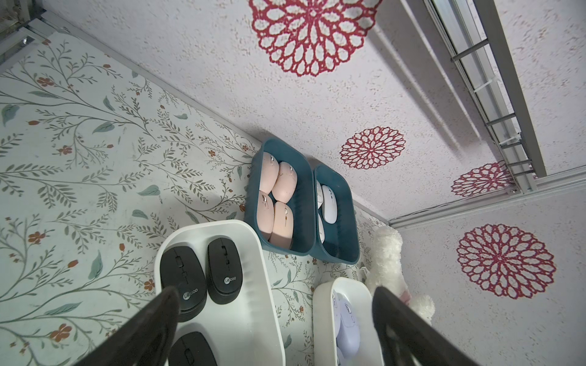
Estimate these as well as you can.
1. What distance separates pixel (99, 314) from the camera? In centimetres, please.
24.9 centimetres
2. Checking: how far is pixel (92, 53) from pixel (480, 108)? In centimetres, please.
74.0 centimetres
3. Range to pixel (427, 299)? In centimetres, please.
47.4 centimetres
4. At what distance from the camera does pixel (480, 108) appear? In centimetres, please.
40.9 centimetres
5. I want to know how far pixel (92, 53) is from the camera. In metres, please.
0.360 metres
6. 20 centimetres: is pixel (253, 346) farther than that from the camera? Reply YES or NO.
YES
